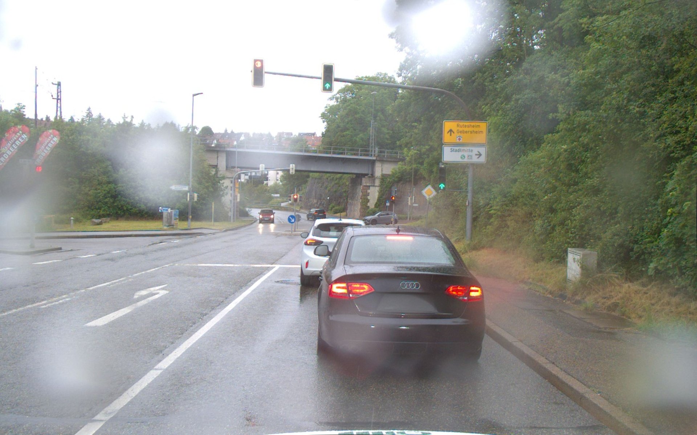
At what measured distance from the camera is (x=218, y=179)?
2997 inches

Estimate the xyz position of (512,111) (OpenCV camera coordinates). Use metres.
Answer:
(5.63, -3.46, 20.80)

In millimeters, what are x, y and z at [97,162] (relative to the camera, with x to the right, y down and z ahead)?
(-27427, -5219, 62508)

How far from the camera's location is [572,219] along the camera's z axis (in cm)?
1323

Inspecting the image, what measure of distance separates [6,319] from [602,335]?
8.23 m

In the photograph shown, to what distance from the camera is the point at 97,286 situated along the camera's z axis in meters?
12.2

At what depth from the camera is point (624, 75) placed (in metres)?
13.3

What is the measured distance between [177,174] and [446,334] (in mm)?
63087

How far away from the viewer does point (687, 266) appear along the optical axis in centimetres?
902

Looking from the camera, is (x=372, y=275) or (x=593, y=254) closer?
(x=372, y=275)

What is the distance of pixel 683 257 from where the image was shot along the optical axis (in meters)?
8.95

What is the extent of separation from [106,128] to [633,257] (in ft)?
224

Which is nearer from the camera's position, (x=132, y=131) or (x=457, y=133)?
(x=457, y=133)

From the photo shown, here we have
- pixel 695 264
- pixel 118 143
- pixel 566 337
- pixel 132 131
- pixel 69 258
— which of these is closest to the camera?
pixel 566 337

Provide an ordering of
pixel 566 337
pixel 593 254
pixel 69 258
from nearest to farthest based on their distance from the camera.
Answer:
pixel 566 337 → pixel 593 254 → pixel 69 258

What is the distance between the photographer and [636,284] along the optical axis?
34.3ft

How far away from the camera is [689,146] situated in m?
9.47

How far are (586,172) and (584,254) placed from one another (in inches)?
97.9

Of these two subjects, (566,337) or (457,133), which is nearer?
(566,337)

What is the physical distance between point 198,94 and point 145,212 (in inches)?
776

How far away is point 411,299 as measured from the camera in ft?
18.3

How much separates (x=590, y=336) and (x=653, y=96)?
5.29 metres

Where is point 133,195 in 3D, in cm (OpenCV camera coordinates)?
(-2243, -176, 5941)
